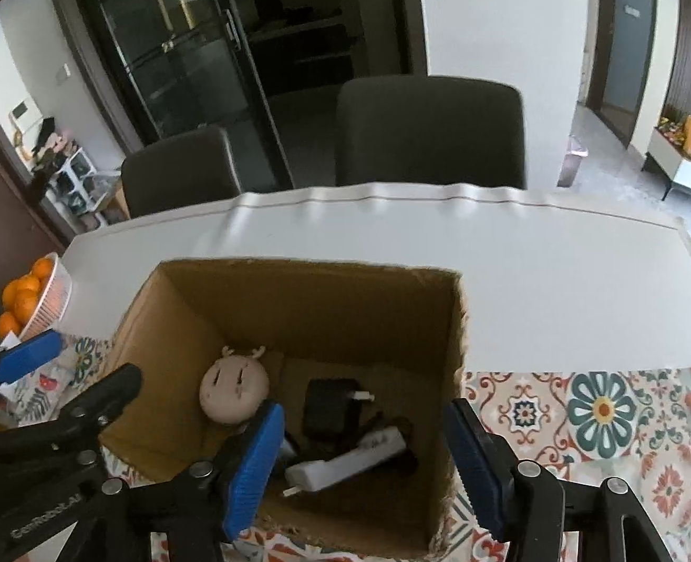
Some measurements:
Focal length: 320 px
The z-distance from the camera to the table at (543, 285) is thirteen inches.
Along the camera's viewing axis, the black adapter at (329, 407) is ten inches out.
The cardboard box at (191, 338) has a depth from the camera of eleven inches.
The 3D distance between the black adapter at (329, 407) and the white charger at (349, 466) comes to three inches.
